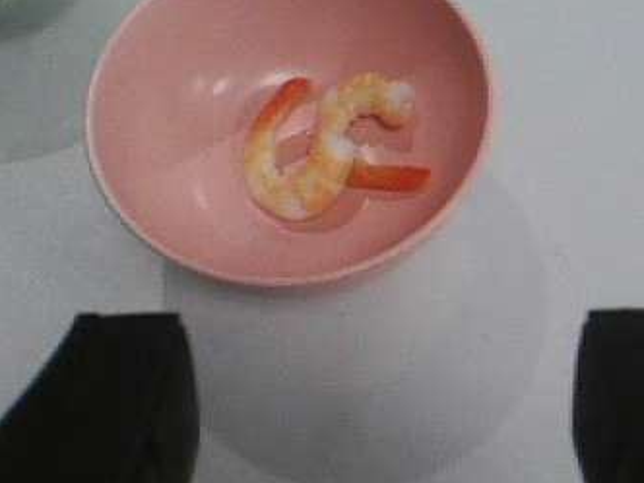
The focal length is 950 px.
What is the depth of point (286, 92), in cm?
36.2
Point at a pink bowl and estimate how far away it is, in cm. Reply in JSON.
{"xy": [258, 16], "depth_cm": 36.0}
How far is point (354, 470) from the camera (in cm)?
31.1
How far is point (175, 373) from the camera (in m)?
0.112
